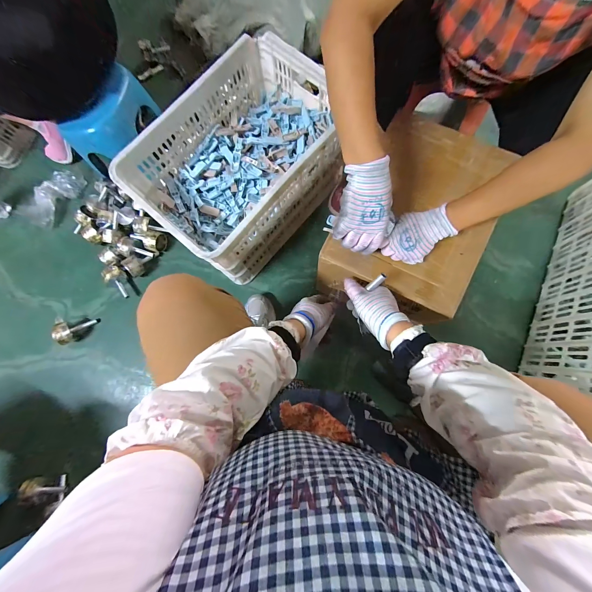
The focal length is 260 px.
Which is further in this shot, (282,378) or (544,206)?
(544,206)

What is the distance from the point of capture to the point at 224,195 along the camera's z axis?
75.1cm

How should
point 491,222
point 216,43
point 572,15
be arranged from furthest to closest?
point 216,43, point 491,222, point 572,15

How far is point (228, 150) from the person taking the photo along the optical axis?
0.752 metres

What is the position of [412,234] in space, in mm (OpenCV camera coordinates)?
(213, -113, 471)

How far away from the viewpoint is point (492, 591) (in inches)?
6.80

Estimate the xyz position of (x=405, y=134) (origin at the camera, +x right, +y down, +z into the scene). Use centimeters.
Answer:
(24.5, -36.1, 57.4)

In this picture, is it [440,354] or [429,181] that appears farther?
[429,181]

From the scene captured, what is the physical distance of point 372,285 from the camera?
473 mm

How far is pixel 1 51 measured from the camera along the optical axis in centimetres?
60.1

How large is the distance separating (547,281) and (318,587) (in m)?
1.128

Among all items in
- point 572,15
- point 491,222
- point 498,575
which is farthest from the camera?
point 491,222

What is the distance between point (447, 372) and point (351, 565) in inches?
10.26

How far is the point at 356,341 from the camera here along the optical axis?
0.784m

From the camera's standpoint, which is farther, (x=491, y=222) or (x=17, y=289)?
(x=17, y=289)

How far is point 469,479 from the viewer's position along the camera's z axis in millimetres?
325

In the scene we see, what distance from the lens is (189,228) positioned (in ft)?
2.395

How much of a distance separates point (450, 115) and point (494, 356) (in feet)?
2.781

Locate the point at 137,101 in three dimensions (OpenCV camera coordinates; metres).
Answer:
(-0.504, -0.619, 0.817)

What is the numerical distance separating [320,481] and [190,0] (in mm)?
1413

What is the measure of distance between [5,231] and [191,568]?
1.305 m

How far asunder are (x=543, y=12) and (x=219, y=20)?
37.45 inches

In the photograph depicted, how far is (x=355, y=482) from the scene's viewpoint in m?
0.185
